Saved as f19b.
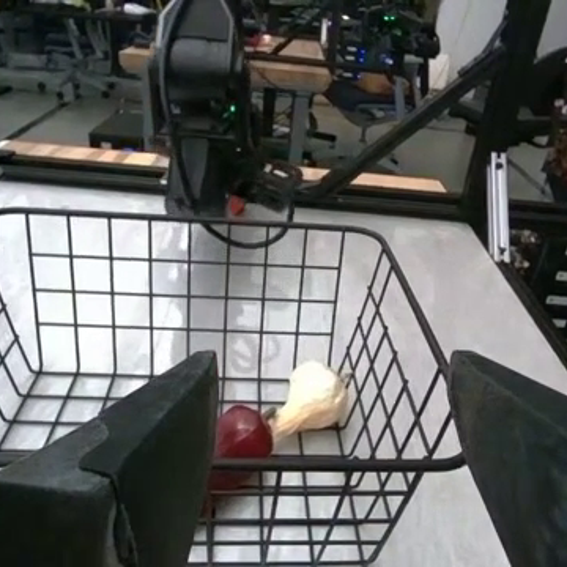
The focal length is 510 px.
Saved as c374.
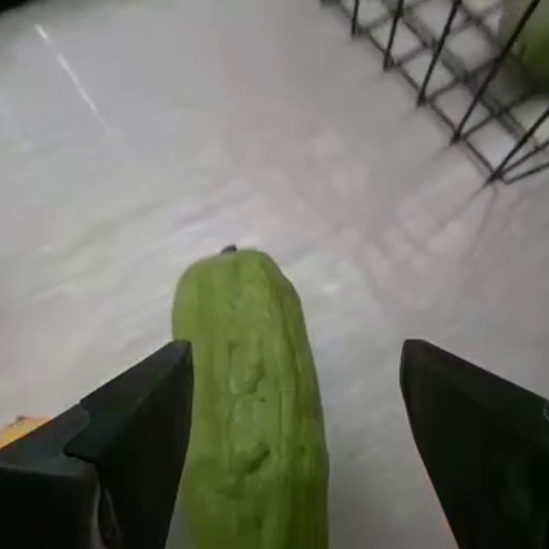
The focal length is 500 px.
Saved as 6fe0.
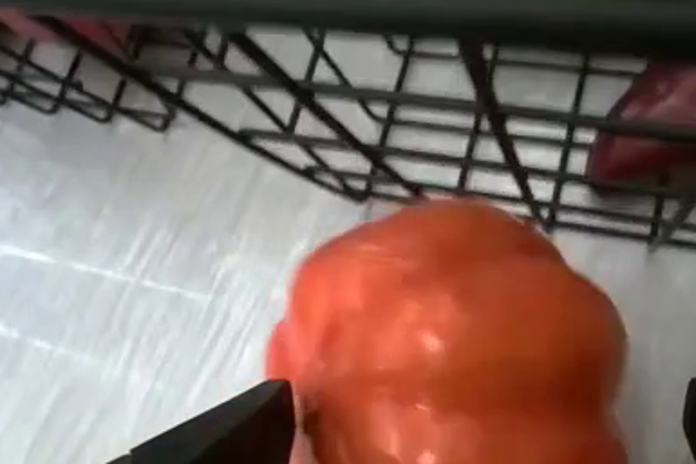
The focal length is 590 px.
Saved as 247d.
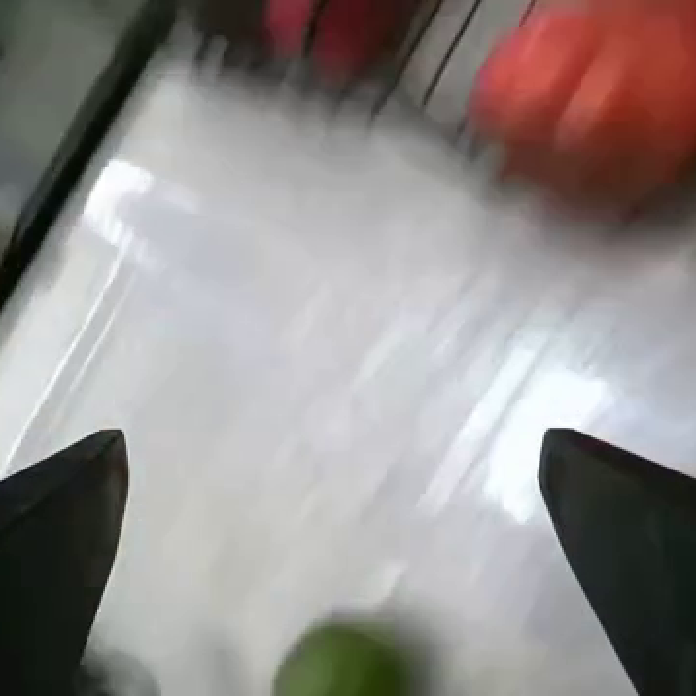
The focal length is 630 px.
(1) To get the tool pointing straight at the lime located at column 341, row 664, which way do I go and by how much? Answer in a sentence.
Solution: Aligning the claw with the lime located at column 341, row 664 in the gripper's own frame takes 1.2 cm right and 12.2 cm down.
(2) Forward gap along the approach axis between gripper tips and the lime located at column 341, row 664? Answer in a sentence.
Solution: For the fingertips to be even with the lime located at column 341, row 664, the arm must advance 7.2 cm.
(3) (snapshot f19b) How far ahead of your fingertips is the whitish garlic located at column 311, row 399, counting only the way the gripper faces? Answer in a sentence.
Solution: The along-axis distance from the fingertips to the whitish garlic located at column 311, row 399 works out to 21.6 cm.
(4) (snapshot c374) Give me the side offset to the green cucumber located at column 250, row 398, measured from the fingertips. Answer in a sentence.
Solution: The side-to-side move that centers the gripper on the green cucumber located at column 250, row 398 is 1.1 cm left.
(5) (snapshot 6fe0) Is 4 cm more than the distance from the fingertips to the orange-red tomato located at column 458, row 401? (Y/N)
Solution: Y
